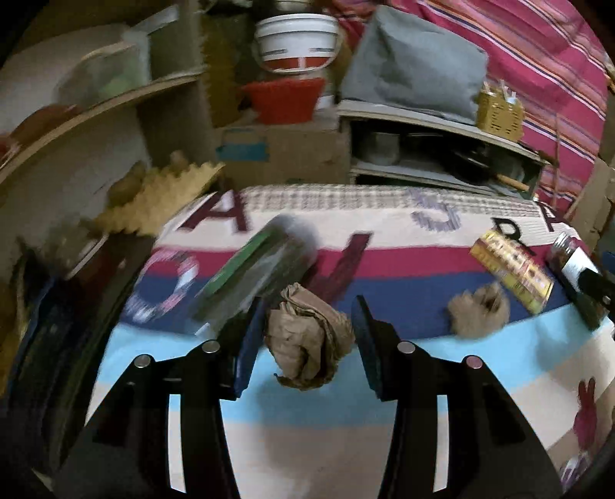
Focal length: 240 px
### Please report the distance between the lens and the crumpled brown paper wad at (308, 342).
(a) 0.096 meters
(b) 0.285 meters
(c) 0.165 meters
(a)

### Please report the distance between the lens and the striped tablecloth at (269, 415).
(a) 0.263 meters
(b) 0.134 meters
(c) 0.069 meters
(b)

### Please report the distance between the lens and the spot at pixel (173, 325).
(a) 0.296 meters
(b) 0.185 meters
(b)

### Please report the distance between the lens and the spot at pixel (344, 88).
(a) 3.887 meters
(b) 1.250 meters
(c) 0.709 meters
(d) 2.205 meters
(c)

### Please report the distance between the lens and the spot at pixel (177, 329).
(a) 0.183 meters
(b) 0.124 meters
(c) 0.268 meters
(a)

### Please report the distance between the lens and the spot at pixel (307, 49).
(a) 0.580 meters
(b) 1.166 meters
(a)

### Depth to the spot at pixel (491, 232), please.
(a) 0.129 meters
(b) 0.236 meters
(b)

